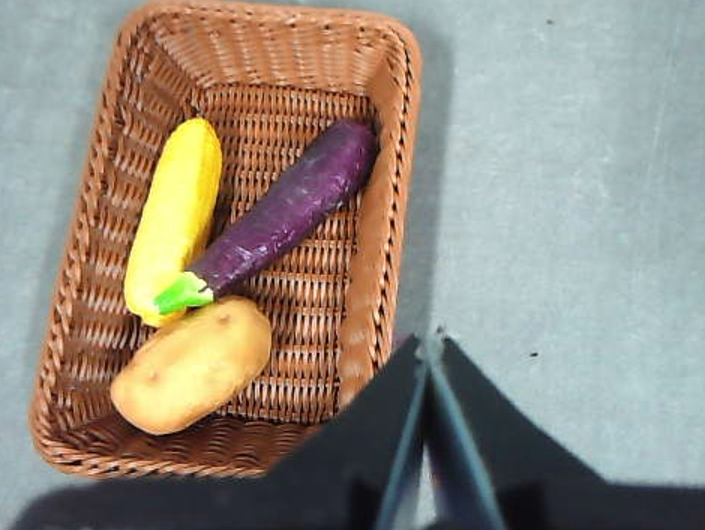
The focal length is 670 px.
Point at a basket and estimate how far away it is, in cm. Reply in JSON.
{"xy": [380, 132], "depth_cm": 44.5}
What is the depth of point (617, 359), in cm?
44.5
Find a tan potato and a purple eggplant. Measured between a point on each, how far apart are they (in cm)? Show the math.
Tan potato: pixel (192, 367), depth: about 36.8 cm
Purple eggplant: pixel (282, 213), depth: about 40.2 cm
Offset in the image plane: about 9.3 cm
Depth offset = 40.2 - 36.8 = 3.4 cm
Total distance = sqrt(offset in the image plane^2 + depth offset^2) = sqrt(9.3^2 + 3.4^2) = 9.9 cm
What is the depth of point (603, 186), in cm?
47.5
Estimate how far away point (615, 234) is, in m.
0.466
